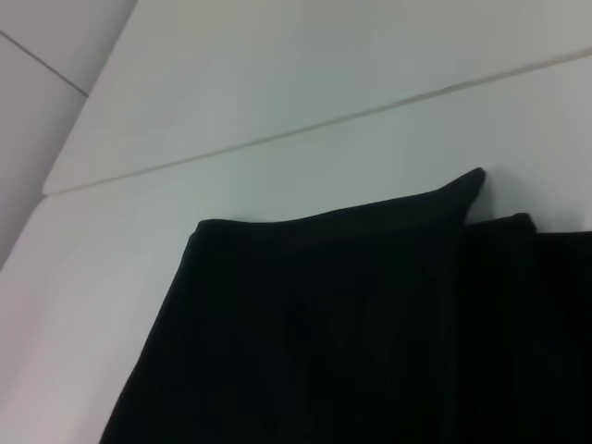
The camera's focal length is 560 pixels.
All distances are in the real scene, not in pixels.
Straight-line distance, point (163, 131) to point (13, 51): thirteen inches.
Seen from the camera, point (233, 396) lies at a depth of twelve inches.
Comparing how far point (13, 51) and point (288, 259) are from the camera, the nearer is point (288, 259).
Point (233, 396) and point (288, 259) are three inches apart.
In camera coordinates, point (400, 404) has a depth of ten inches.
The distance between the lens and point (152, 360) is fourteen inches.
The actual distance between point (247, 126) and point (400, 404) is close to twelve inches.
